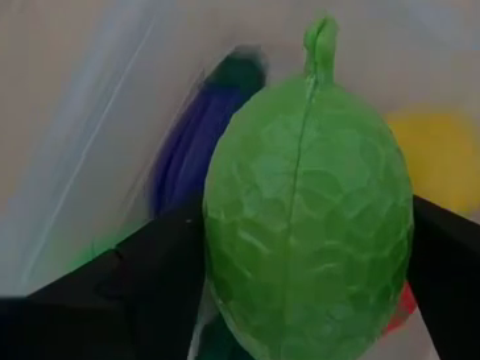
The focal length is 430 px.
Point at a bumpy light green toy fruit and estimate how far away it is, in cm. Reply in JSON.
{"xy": [307, 247], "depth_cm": 7.9}
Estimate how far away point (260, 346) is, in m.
0.087
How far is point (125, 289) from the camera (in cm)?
6.1
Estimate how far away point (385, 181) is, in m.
0.085
